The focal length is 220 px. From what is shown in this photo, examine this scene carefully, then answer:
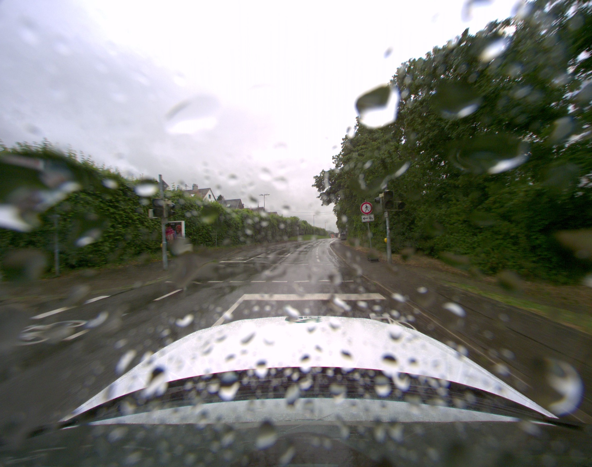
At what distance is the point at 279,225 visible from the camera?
40.8 m

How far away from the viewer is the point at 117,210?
385 inches

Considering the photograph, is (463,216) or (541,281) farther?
(463,216)

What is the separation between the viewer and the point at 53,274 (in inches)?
298

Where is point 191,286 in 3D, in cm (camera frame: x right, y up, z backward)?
(-784, -384, -1593)

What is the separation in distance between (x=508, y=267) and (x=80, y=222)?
1453 centimetres

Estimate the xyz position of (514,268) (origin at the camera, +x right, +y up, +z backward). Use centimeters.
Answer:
(628, -107, -649)

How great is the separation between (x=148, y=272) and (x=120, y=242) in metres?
2.71

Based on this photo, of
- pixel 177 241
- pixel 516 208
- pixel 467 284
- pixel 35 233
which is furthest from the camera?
pixel 177 241

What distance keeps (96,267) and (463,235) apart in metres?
14.1

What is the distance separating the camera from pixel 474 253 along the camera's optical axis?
24.8ft

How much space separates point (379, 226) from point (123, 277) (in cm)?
1222

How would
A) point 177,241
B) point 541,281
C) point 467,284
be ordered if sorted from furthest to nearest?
point 177,241 → point 541,281 → point 467,284

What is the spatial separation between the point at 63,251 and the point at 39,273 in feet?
2.93

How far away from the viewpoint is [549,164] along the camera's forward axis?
16.9 feet

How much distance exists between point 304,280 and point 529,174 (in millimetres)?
7883

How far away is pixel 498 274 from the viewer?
23.0ft

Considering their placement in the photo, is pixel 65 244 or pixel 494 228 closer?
pixel 494 228

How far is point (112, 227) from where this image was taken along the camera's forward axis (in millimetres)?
9721

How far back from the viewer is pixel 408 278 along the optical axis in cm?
659

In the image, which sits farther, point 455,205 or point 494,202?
point 455,205

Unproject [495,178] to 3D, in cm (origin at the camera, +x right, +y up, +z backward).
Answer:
(748, 205, -849)

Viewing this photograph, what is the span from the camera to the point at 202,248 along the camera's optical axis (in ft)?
58.9
